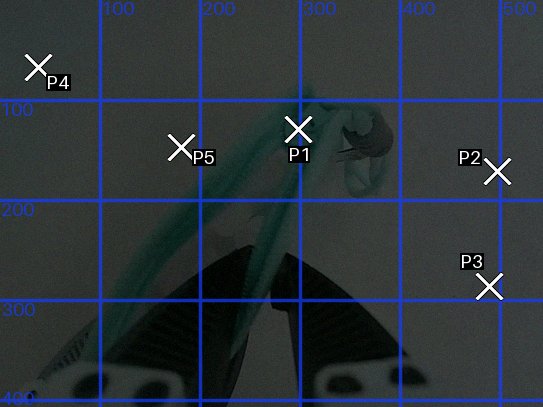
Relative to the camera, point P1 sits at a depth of 13.0 cm.
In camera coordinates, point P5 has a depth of 34.1 cm.
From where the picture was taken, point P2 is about 28.2 cm away.
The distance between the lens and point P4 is 38.5 cm.
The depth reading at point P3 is 27.6 cm.
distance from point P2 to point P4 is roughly 43.0 cm
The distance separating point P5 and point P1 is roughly 23.2 cm.
